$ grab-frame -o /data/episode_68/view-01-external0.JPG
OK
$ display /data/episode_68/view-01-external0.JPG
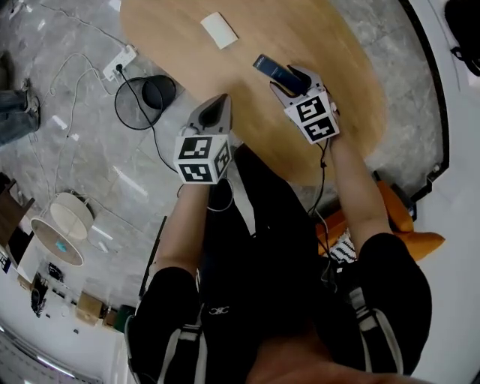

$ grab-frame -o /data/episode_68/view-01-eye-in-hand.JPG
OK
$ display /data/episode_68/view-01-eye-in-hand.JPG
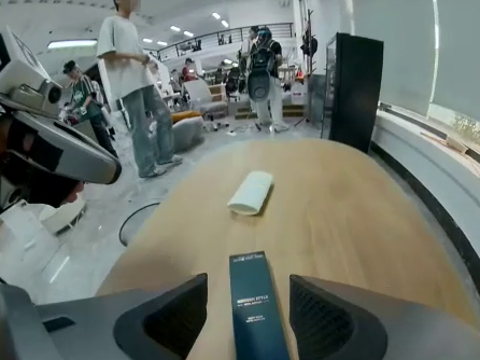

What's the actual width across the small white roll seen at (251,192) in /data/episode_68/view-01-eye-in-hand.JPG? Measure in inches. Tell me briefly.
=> Maybe 2.1 inches.
